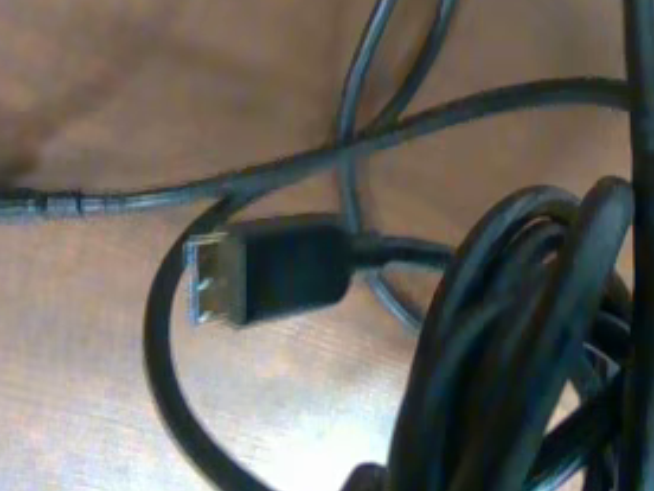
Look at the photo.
1. From this vantage point, how far off is the spot at pixel 529,148 (meters)?
0.299 meters
2. If I'm looking through this camera, how far away is the spot at pixel 375,380 (meters)?
0.297 meters
3. What's the z-distance of the spot at pixel 285,338 from the camera (meters)?
0.277 meters
4. Compute the depth of the spot at pixel 152,134 in camera coordinates. Use meters.
0.242 meters
5. Tell me which of the spot at pixel 306,112 and the spot at pixel 595,444 is more distant from the lens.
the spot at pixel 306,112
6. What's the distance from my viewpoint to the spot at pixel 249,162 (meters)?
0.256 meters
